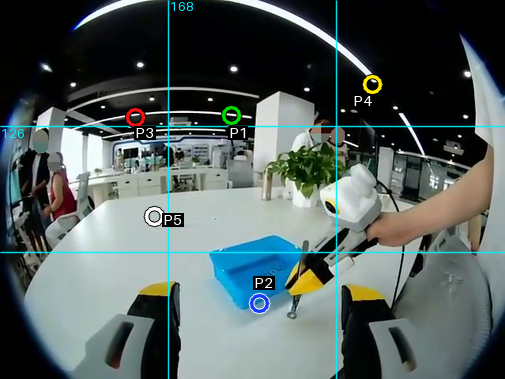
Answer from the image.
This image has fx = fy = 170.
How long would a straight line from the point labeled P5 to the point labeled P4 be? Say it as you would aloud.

Three hundred forty-two centimetres

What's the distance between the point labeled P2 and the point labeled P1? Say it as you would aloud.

Four hundred ninety-five centimetres

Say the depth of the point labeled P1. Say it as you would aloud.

Four hundred twenty-six centimetres

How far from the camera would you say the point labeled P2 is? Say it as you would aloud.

Twenty-five centimetres

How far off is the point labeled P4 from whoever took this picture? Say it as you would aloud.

One hundred eighty-five centimetres

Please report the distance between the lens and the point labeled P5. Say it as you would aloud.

Fifty-eight centimetres

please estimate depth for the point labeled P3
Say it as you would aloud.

Three hundred thirty-four centimetres

